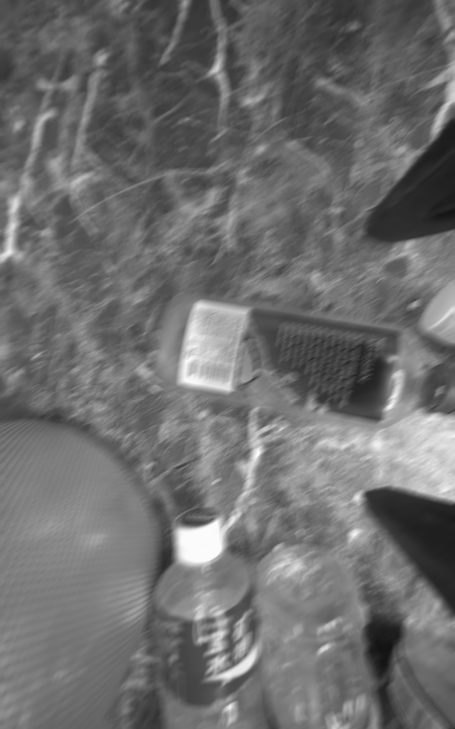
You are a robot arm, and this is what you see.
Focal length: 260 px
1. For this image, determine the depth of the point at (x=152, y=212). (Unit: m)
Around 0.220 m.
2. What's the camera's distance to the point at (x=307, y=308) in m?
Around 0.201 m.
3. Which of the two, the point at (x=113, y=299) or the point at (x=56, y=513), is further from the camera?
The point at (x=113, y=299).
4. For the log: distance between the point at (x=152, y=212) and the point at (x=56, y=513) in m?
Around 0.229 m.
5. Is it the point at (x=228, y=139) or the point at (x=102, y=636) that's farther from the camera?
The point at (x=228, y=139).
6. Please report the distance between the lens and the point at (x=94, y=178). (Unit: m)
Around 0.228 m.
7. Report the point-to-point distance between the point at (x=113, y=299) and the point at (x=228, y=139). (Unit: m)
Around 0.161 m.
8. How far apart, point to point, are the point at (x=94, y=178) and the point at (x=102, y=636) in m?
Around 0.327 m.
